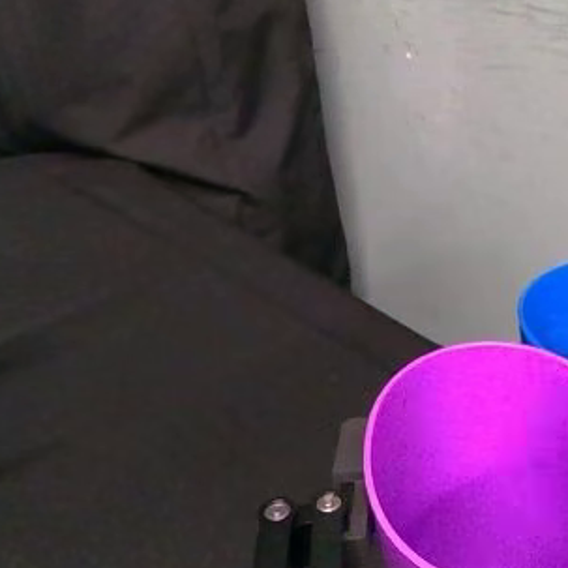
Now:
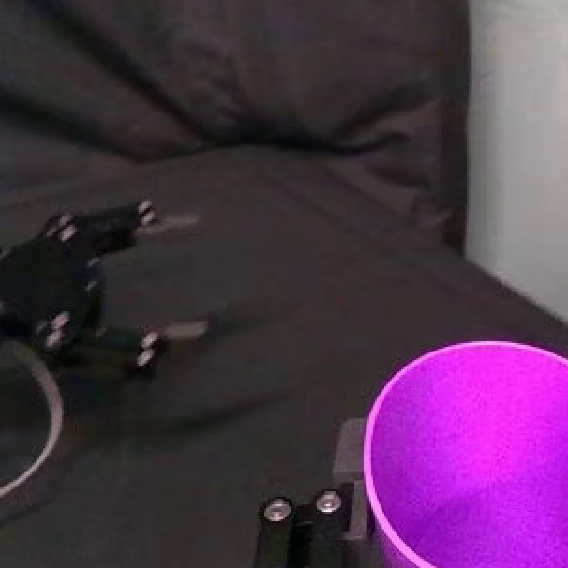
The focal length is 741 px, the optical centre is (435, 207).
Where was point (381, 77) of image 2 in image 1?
[192, 62]
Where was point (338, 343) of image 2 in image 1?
[127, 374]
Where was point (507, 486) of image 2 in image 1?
moved
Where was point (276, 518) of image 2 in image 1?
on the gripper
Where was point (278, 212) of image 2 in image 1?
[76, 224]
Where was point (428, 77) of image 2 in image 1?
[247, 58]
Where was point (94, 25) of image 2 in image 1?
out of view
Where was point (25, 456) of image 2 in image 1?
out of view
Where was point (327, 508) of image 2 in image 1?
on the gripper
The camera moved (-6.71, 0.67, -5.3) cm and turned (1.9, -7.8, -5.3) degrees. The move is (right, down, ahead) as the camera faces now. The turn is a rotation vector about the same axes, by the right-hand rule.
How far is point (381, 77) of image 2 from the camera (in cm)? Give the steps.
In image 1: (192, 62)
Lens distortion: small
With the camera's turn undone = (192, 62) rotated by (-1.9, 7.8, 5.3) degrees = (313, 75)
Parallax in x = 313 − 381 = -68 px
Pixels from centre = 313 − 435 = -122 px
Depth = (focal length × move right − pixels from centre × move ahead) ÷ parallax = (741 × (-6.71) − (-122) × (-5.3)) ÷ (-68) = (-4972.11 − 646.6) ÷ (-68) = -5618.71 ÷ (-68) = 82.6 cm
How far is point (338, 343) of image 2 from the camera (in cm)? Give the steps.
In image 1: (127, 374)
Lens distortion: small
With the camera's turn undone = (127, 374) rotated by (-1.9, 7.8, 5.3) degrees = (223, 368)
Parallax in x = 223 − 338 = -115 px
Pixels from centre = 223 − 435 = -212 px
Depth = (focal length × move right − pixels from centre × move ahead) ÷ parallax = (741 × (-6.71) − (-212) × (-5.3)) ÷ (-115) = (-4972.11 − 1123.6) ÷ (-115) = -6095.71 ÷ (-115) = 53.0 cm
